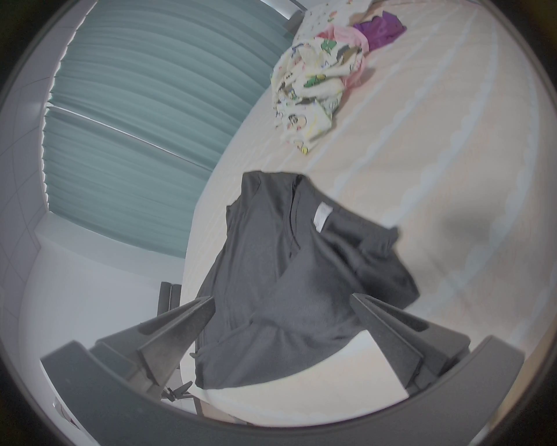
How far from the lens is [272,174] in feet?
0.975

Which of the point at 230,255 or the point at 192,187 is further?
the point at 192,187

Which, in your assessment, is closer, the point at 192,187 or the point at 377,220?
the point at 377,220

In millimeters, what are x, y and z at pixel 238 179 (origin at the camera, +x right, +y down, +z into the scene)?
(-139, -151, 506)

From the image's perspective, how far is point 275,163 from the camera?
327mm

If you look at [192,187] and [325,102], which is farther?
[192,187]

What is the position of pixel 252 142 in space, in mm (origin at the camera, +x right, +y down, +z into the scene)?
(-101, -317, 545)

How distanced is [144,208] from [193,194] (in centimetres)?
72.7

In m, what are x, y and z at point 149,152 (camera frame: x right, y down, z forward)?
(-1.350, -0.735, 1.183)

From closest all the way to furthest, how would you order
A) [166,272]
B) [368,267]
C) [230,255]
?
1. [368,267]
2. [230,255]
3. [166,272]

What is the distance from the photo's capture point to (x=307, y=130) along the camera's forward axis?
224 millimetres

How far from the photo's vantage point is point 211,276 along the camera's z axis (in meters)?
0.403

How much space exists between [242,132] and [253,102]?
68.4cm

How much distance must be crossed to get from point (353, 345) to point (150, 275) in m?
2.653

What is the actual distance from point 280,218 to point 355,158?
13.7 centimetres

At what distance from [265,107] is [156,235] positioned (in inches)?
90.45

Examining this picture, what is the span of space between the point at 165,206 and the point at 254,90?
171.3 cm

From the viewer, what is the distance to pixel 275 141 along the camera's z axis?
372 millimetres

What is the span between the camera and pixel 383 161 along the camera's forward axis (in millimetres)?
138

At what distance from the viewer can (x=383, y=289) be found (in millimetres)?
99

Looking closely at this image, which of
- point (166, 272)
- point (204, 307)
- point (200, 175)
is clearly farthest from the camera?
point (166, 272)

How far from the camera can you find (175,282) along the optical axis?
1.970 m

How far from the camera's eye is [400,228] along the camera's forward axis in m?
0.111
